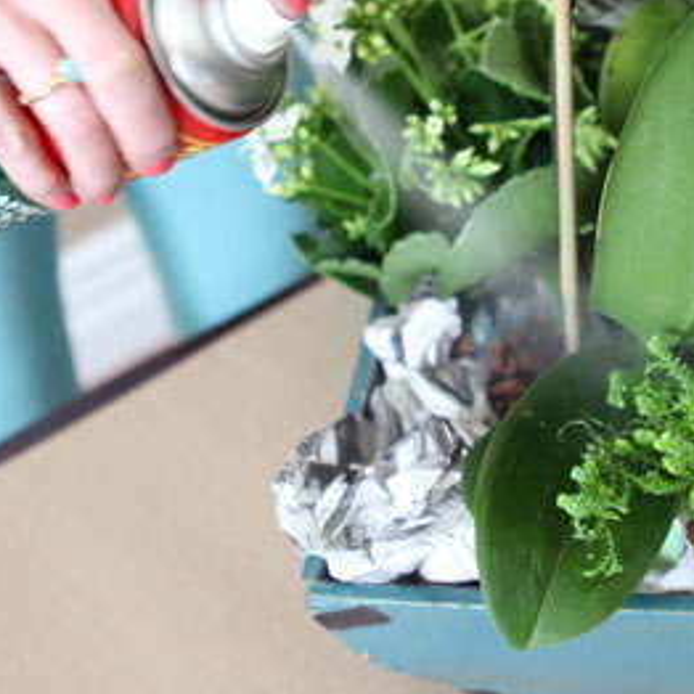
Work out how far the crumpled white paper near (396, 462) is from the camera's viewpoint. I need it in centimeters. 73.0
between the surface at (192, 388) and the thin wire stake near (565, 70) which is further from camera surface at (192, 388)
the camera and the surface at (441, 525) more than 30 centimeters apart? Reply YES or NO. YES.
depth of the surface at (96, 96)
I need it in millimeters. 568
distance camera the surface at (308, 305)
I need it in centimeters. 97.8
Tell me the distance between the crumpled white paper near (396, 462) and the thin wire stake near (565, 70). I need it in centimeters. 21.8
